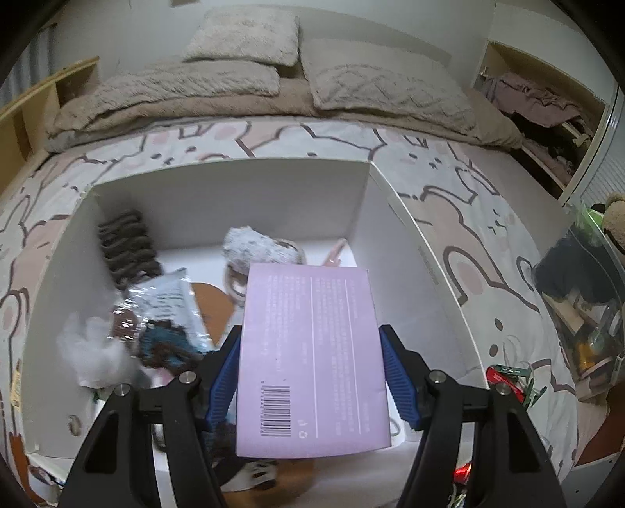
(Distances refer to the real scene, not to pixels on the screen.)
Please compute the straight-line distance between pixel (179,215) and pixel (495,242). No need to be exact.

Approx. 53 centimetres.

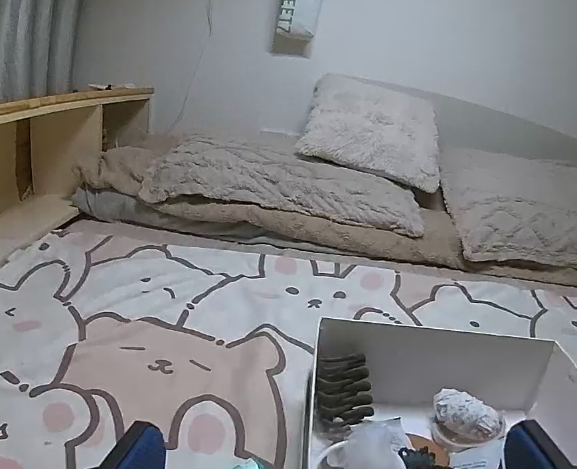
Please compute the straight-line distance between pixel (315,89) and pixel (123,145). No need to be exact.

Approx. 67 centimetres.

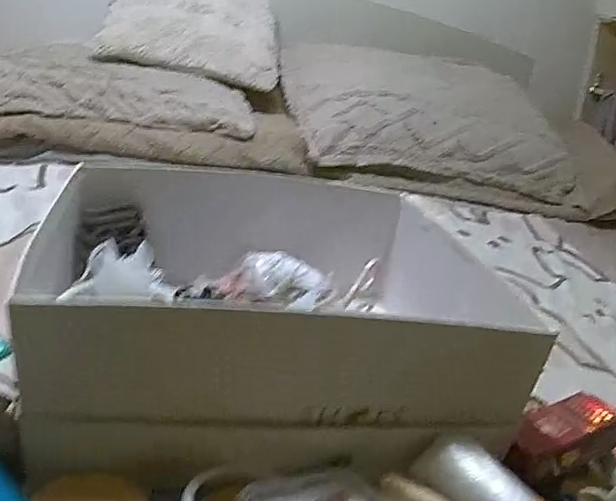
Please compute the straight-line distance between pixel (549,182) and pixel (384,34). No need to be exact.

Approx. 59 centimetres.

